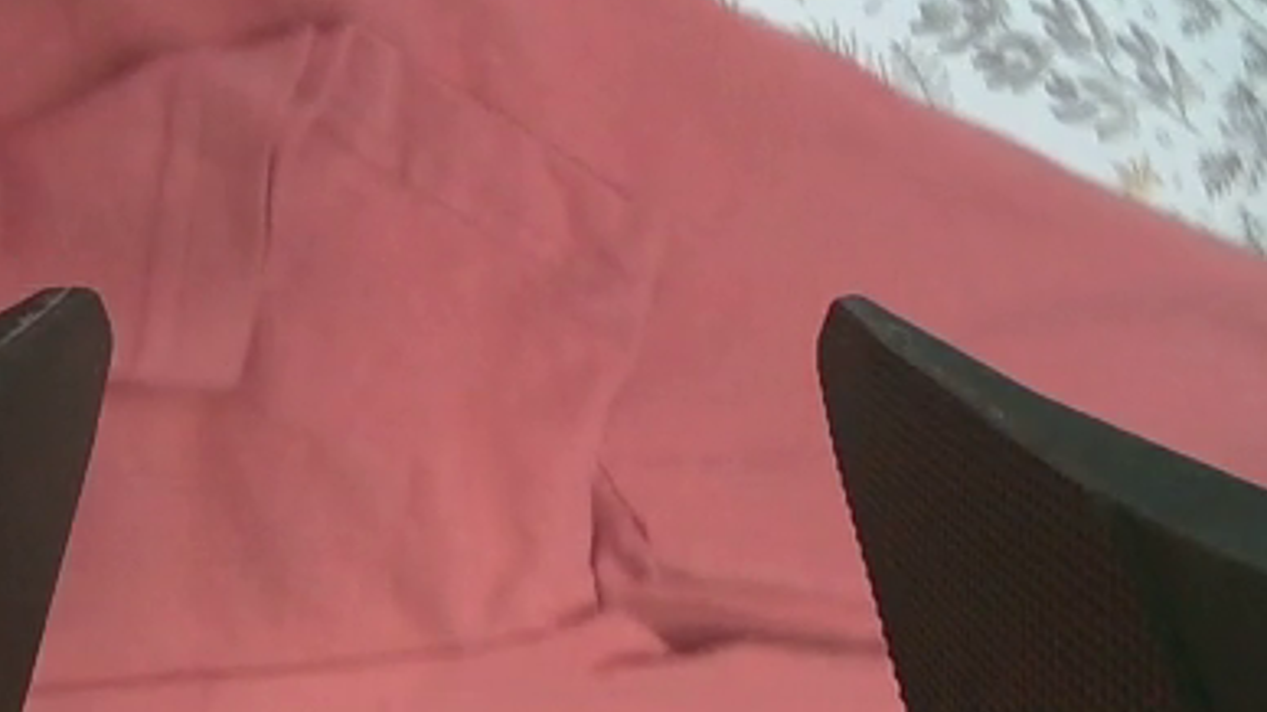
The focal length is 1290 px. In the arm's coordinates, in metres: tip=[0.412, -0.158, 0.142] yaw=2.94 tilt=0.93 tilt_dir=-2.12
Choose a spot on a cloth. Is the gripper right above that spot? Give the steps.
Cloth: at (465, 628)
Where the gripper would land: (209, 245)
Offset right in the picture ~ 0.059 m
Offset up in the picture ~ -0.089 m
Picture right, in the arm's axes = (cos(yaw), sin(yaw)) = (cos(2.94), sin(2.94)) = (-0.980, 0.200)
Picture up, in the arm's axes = (-sin(yaw), cos(yaw)) = (-0.200, -0.980)
Move = offset right * picture right + offset up * picture up = 0.059 * (-0.980, 0.200) + (-0.089) * (-0.200, -0.980) = (-0.040, 0.099) m
Goal = tip + move = (0.412, -0.158) + (-0.040, 0.099) = (0.372, -0.059) m
Distance to move = sqrt((-0.040)**2 + 0.099**2) = 0.107 m
Lined up (within 0.02 m)? 0.107 >= 0.02, so no
